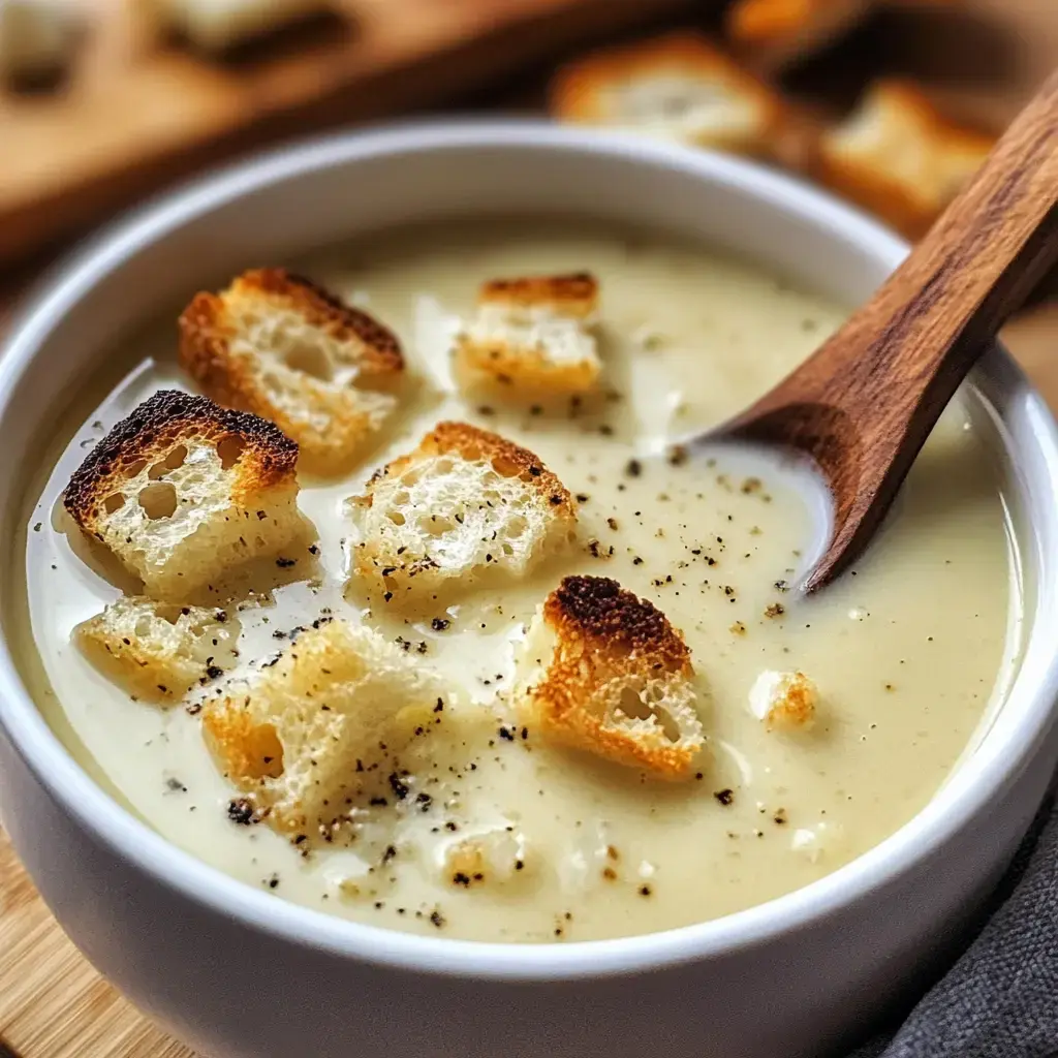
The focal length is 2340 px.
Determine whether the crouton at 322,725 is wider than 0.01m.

Yes.

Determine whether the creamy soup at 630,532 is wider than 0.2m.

No.

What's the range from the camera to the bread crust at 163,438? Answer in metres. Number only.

0.293

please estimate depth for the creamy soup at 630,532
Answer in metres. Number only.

0.303

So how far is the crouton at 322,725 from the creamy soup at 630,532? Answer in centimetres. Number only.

5.5

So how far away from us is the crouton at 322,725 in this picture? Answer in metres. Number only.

0.269

